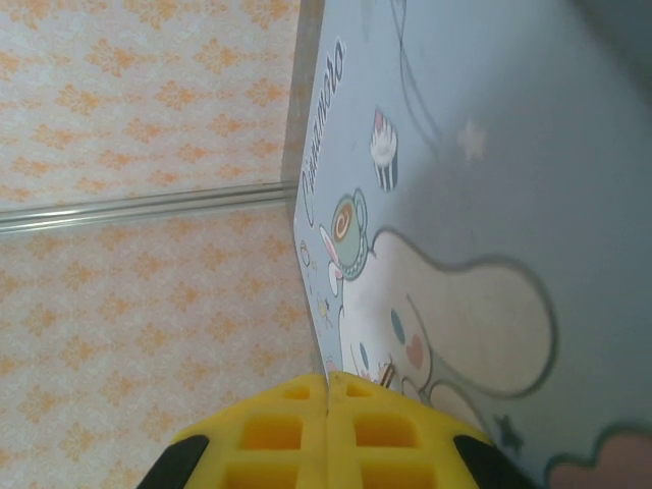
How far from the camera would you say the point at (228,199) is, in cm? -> 82 centimeters
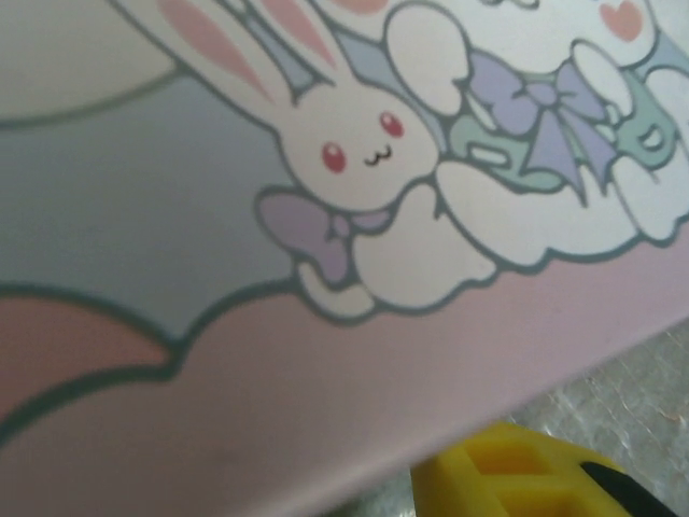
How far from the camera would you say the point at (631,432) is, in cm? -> 14 centimeters
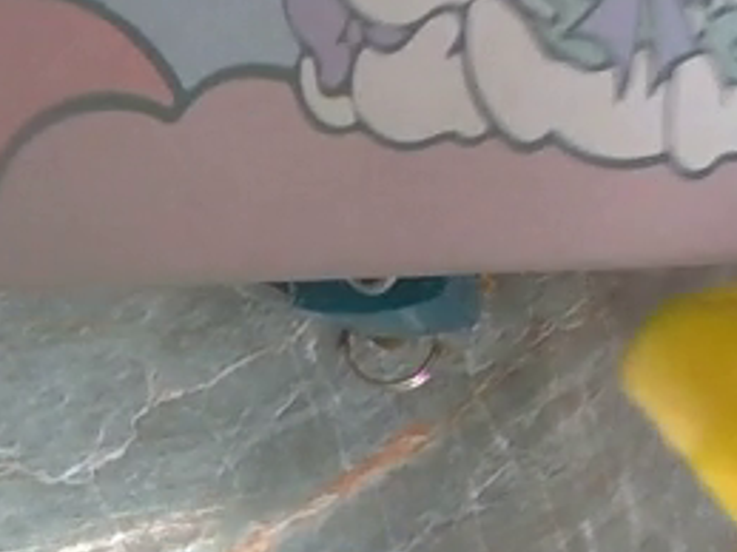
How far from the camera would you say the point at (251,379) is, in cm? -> 17 centimeters
